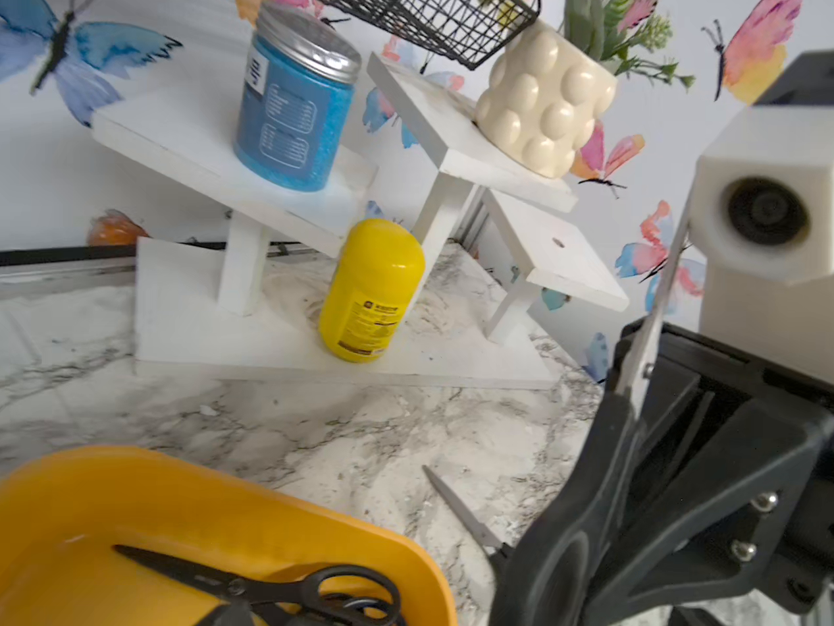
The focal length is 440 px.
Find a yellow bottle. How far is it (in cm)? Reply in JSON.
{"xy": [380, 271], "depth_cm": 37.6}
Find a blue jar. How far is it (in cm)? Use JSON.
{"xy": [301, 65], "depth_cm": 26.3}
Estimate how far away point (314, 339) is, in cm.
43.9
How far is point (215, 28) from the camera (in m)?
0.37
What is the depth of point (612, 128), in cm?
65.7
